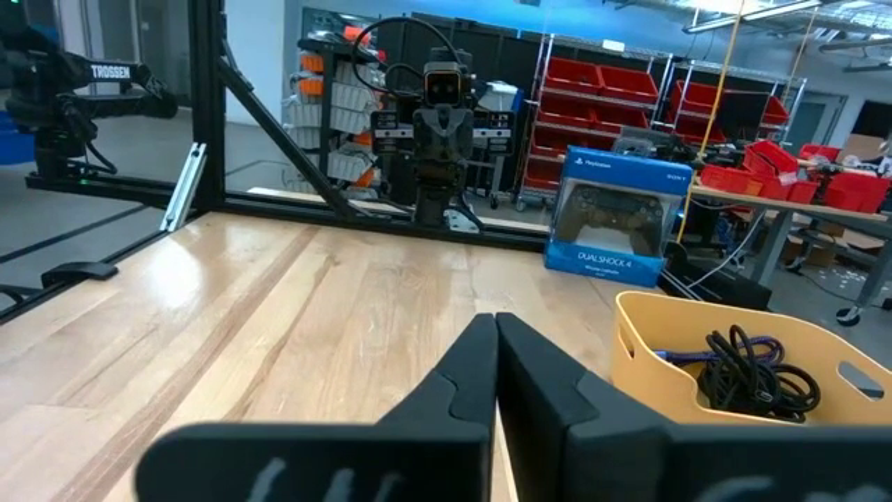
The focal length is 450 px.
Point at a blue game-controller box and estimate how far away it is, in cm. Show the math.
Pixel: (623, 190)
Opposite edges: (606, 278), (630, 156)
Apparent size = sqrt((630 - 606)**2 + (278 - 156)**2) = 124 px
Real size ~ 18.3 cm
Depth = focal length * real size / apparent size = 450 * 18.3 / 124 = 66.4 cm
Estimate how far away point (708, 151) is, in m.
2.836
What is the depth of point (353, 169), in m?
2.862
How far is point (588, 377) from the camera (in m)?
0.072
